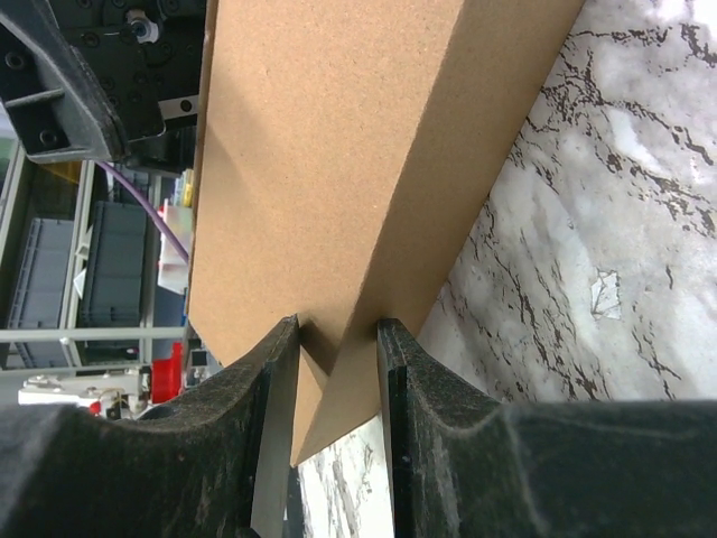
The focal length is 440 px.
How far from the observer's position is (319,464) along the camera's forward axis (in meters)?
0.28

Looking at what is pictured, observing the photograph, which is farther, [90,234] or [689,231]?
[90,234]

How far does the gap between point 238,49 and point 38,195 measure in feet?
8.54

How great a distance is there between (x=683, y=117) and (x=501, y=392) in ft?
0.28

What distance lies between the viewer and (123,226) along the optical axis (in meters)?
2.15

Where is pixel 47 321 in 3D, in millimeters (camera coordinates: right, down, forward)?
(-1423, 227, 1981)

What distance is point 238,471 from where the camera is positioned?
0.07m

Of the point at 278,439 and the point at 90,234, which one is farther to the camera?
the point at 90,234

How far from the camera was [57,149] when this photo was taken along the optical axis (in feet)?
0.60

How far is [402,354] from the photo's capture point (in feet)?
0.35

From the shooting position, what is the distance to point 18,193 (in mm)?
2076

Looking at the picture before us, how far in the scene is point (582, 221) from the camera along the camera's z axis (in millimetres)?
112

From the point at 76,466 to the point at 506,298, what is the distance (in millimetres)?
122

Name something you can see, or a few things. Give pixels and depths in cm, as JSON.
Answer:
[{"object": "box", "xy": [337, 146], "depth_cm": 11.7}]

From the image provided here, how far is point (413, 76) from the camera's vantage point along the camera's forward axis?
9.6cm

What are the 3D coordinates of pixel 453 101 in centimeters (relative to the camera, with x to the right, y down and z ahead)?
(2.1, -3.9, 10.1)

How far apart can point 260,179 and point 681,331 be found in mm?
122

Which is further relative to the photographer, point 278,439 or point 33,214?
point 33,214
